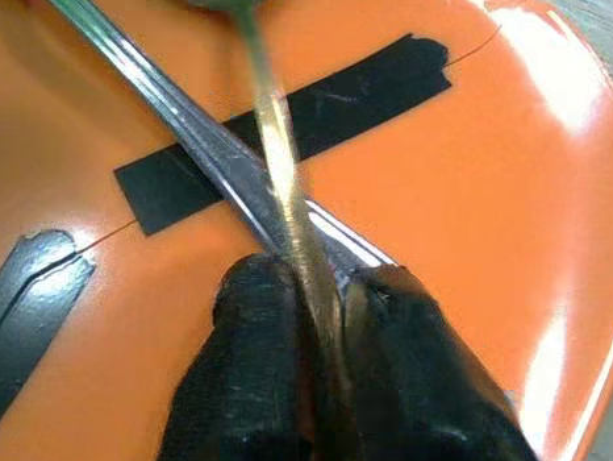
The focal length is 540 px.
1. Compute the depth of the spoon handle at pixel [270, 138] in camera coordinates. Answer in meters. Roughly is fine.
Approximately 0.12 m
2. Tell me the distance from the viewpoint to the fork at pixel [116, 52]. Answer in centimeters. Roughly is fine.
Approximately 12 cm
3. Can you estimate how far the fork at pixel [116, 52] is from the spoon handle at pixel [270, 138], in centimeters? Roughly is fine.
Approximately 4 cm
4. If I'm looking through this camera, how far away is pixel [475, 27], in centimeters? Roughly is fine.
Approximately 14 cm
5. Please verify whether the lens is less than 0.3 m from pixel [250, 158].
Yes
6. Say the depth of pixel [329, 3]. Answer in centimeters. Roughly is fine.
Approximately 14 cm
